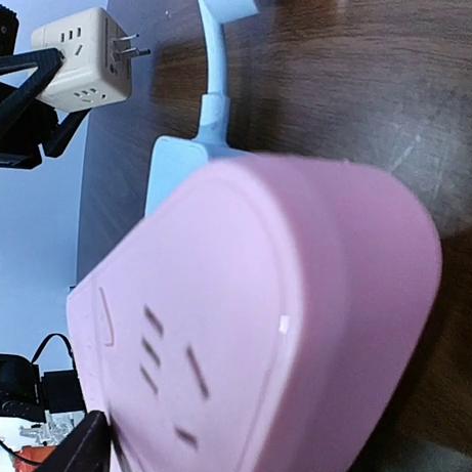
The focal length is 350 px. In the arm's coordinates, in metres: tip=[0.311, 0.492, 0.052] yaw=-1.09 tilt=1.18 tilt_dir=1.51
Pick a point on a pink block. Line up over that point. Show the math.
Pink block: pixel (212, 279)
Spot straight below the gripper: (199, 429)
Error right in the picture ≈ 0.046 m
Error up in the picture ≈ 0.046 m
Picture right, in the arm's axes = (cos(yaw), sin(yaw)) = (cos(-1.09), sin(-1.09)) = (0.462, -0.887)
Picture up, in the arm's axes = (-sin(yaw), cos(yaw)) = (0.887, 0.462)
Move = error right × picture right + error up × picture up = 0.046 × (0.462, -0.887) + 0.046 × (0.887, 0.462) = (0.062, -0.020) m
New position = tip + move = (0.311, 0.492) + (0.062, -0.020) = (0.373, 0.472) m
Distance to move = √(0.062² + (-0.020)²) = 0.065 m
Lined up to begin with (within 0.02 m)? 0.065 ≥ 0.02, so no
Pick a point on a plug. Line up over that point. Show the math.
Plug: pixel (93, 79)
Spot straight below the gripper: (199, 429)
Error right in the picture ≈ -0.106 m
Error up in the picture ≈ 0.166 m
Picture right, in the arm's axes = (cos(yaw), sin(yaw)) = (cos(-1.09), sin(-1.09)) = (0.462, -0.887)
Picture up, in the arm's axes = (-sin(yaw), cos(yaw)) = (0.887, 0.462)
Move = error right × picture right + error up × picture up = -0.106 × (0.462, -0.887) + 0.166 × (0.887, 0.462) = (0.098, 0.171) m
New position = tip + move = (0.311, 0.492) + (0.098, 0.171) = (0.409, 0.663) m
Distance to move = √(0.098² + 0.171²) = 0.197 m
Lined up to begin with (within 0.02 m)? 0.197 ≥ 0.02, so no
